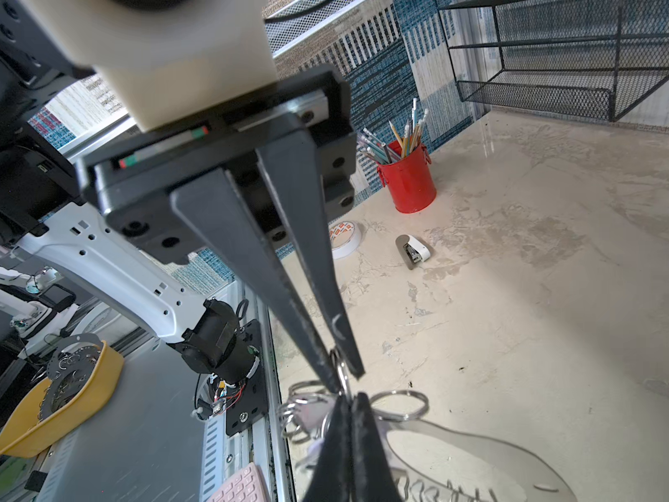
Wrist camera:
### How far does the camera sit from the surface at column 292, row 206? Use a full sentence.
The estimated depth of the surface at column 292, row 206 from the camera is 10.5 cm.

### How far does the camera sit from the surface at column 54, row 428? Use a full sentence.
The estimated depth of the surface at column 54, row 428 from the camera is 63.7 cm.

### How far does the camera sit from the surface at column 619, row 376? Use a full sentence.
The estimated depth of the surface at column 619, row 376 from the camera is 25.7 cm.

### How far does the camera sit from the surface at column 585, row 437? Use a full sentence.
The estimated depth of the surface at column 585, row 437 from the camera is 24.4 cm.

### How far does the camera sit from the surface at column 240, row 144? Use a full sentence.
The estimated depth of the surface at column 240, row 144 from the camera is 10.8 cm.

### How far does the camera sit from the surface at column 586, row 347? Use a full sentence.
The estimated depth of the surface at column 586, row 347 from the camera is 28.6 cm.

